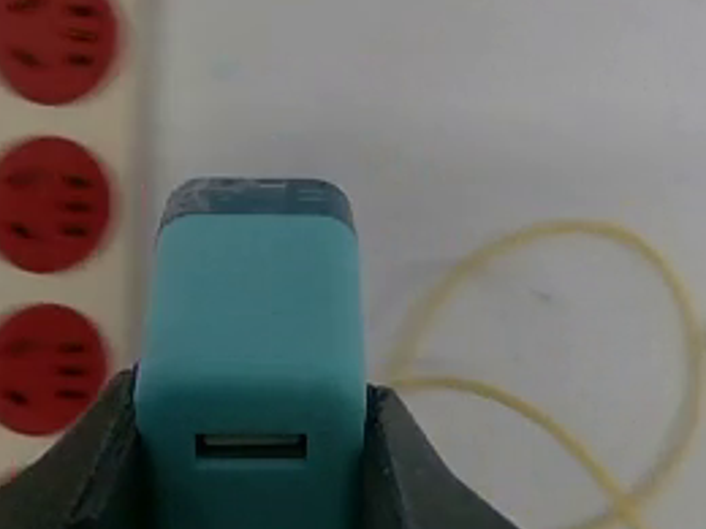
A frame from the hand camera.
> I'm trying to figure out if the beige power strip near column 61, row 55 or the teal plug near column 251, row 435 is closer to the camera. Which?
the teal plug
> Guess how far the point at column 395, row 47 is from the lens. Answer in inches.
13.2 inches
> Judging by depth only, is the point at column 563, row 164 nearer to the viewer than the point at column 259, row 210? (yes/no)
no
> Need to know the nearer one: the point at column 166, row 335 or the point at column 291, row 85.
the point at column 166, row 335
> What's the spatial distance between the point at column 259, row 210 and the beige power strip near column 61, row 55 in inches?
6.2 inches
> I'd like the distance from the camera to the point at column 61, row 524. Answer in inches.
3.6 inches
